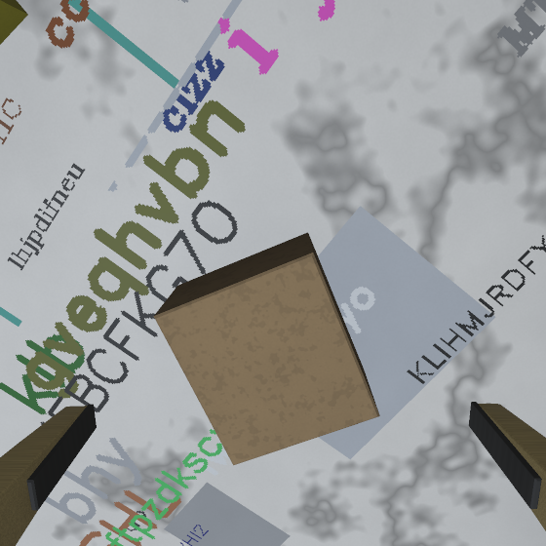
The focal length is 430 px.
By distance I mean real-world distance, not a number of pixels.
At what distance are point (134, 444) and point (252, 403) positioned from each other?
0.268ft

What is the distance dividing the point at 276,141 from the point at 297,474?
14.9 cm

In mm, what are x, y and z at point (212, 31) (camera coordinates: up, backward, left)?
(84, -148, 21)

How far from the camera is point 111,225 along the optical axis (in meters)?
0.17

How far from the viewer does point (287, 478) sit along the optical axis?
0.20 meters

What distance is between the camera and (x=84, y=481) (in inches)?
8.05

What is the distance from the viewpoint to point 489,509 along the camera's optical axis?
7.94 inches

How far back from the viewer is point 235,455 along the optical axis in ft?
0.51

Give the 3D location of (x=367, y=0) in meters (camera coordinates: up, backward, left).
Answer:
(0.092, -0.144, -0.032)

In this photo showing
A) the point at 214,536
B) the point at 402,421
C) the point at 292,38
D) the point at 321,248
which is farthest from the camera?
the point at 214,536

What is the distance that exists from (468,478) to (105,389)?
17.0 cm

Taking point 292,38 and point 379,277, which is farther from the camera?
point 379,277

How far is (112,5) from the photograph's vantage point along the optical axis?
0.15 metres

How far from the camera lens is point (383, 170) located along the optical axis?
6.27 inches

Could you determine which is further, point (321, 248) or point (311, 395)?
point (321, 248)

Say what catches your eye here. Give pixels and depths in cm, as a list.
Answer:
- box (267, 351): 14.4 cm

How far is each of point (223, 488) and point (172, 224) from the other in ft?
0.42

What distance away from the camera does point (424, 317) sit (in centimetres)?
17.5
